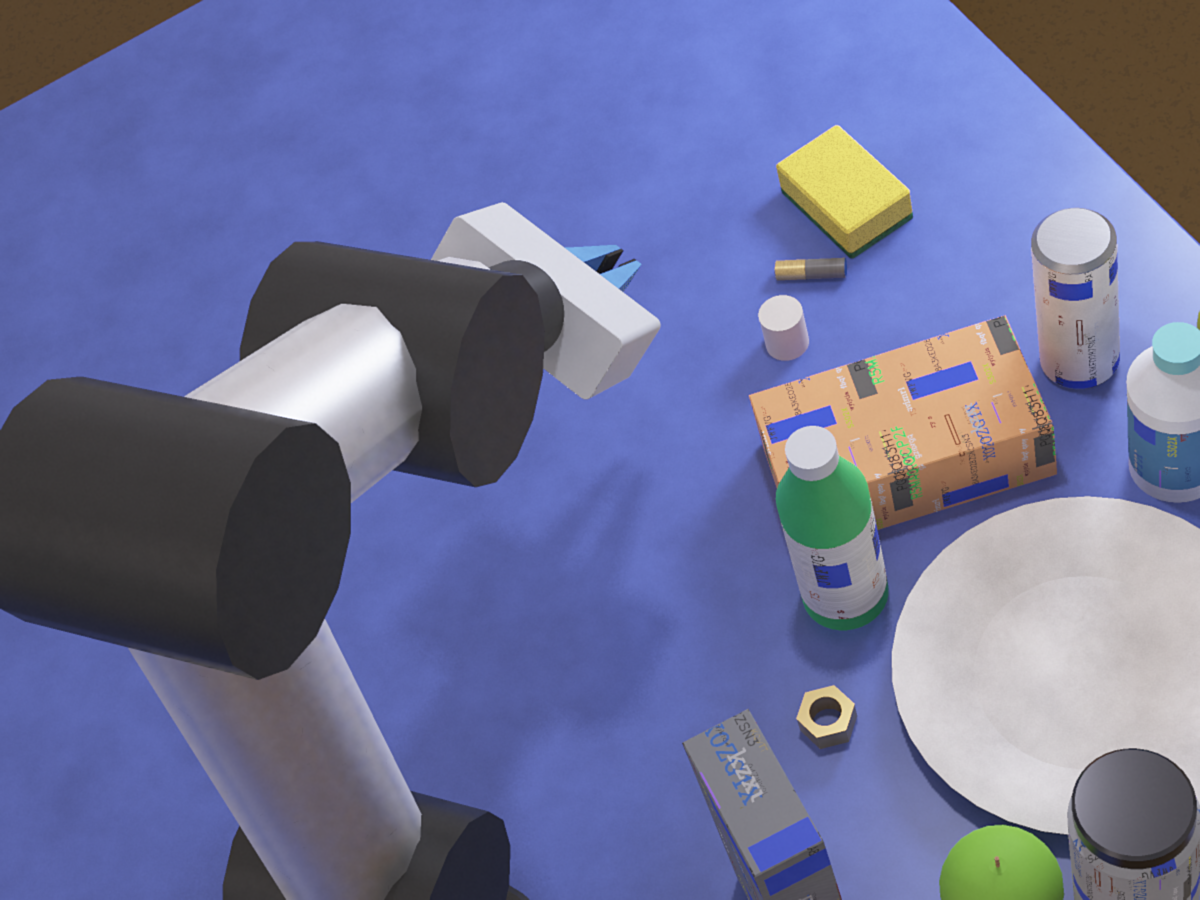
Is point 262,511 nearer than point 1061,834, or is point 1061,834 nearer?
point 262,511

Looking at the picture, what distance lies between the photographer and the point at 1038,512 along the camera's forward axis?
1.389 metres

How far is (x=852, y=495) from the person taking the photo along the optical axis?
4.236 ft

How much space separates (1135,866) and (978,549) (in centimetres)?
31.0

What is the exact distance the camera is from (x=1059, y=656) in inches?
53.00

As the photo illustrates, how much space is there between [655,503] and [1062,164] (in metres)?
0.392

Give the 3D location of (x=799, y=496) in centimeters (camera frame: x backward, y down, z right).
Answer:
(-128.7, 2.8, 11.8)

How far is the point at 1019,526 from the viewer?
1388mm

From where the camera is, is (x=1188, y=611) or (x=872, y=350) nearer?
(x=1188, y=611)

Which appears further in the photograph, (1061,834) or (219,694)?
(1061,834)

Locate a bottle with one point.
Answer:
(1166, 415)

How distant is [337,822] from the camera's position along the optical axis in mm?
1034

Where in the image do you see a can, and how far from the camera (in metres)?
(1076,297), 1.369 metres

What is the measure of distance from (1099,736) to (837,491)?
22.1cm

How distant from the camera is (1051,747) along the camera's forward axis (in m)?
1.314

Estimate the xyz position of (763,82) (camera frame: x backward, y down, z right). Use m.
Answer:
(-1.671, -0.283, 0.126)

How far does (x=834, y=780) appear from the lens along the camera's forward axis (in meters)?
1.336

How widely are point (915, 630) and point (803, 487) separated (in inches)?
5.70

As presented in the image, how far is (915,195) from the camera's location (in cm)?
157.8
